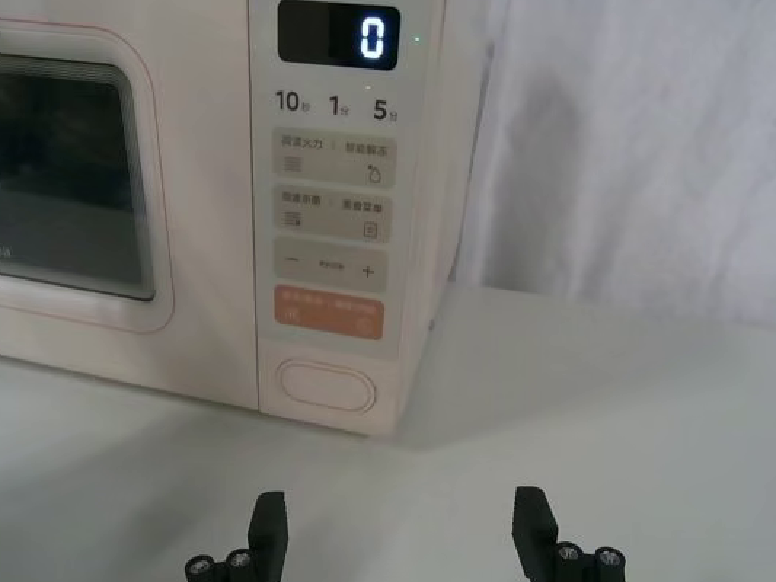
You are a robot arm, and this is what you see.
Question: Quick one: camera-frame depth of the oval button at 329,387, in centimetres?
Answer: 32.0

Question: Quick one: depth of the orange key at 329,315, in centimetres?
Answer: 29.8

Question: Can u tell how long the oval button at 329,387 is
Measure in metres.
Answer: 0.055

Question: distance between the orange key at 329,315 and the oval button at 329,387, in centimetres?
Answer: 4.6

